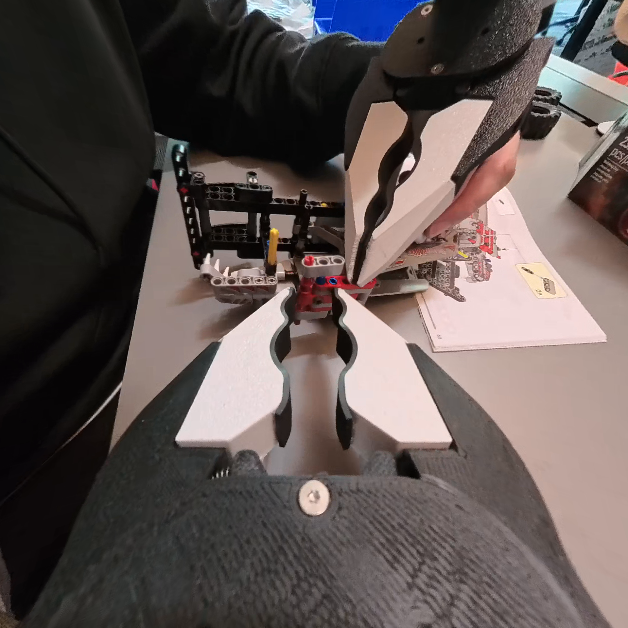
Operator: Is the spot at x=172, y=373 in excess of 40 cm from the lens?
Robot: No.
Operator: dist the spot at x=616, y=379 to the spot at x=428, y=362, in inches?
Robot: 7 in.
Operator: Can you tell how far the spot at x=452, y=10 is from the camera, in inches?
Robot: 5 in.
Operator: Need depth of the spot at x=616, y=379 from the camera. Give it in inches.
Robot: 7 in.
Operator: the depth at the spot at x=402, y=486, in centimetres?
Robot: 5 cm.
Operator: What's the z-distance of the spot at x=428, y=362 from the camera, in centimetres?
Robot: 9 cm.
